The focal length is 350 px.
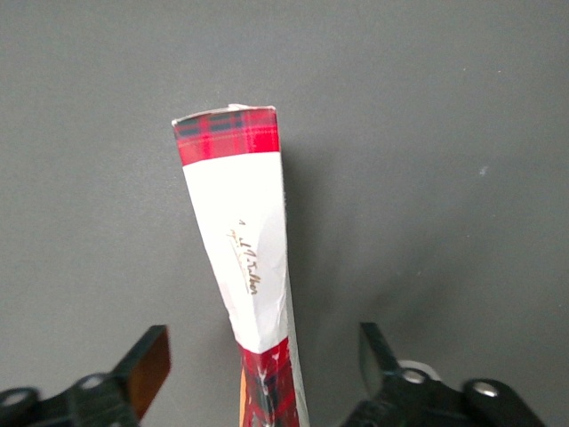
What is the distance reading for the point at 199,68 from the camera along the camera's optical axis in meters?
0.23

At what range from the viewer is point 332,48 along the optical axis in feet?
0.76

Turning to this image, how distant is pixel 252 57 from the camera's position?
0.761 ft

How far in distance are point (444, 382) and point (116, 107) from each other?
0.30 meters

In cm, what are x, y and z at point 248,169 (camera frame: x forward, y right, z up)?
(12.7, -1.4, 1.8)

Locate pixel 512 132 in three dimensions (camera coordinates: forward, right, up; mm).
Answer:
(237, 156, 60)

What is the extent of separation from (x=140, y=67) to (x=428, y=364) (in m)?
0.29

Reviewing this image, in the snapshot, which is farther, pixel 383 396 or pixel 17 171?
pixel 17 171

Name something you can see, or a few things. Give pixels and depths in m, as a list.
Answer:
- box (240, 240): 0.127 m

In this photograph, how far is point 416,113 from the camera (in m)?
0.23

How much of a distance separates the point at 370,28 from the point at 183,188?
16.6cm

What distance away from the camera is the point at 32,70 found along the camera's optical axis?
0.23 metres

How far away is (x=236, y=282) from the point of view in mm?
128

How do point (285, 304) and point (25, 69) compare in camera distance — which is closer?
point (285, 304)

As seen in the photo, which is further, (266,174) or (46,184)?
(46,184)

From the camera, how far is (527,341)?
0.25 meters

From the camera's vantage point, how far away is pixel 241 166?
0.13 metres

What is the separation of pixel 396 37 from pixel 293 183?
0.12 metres
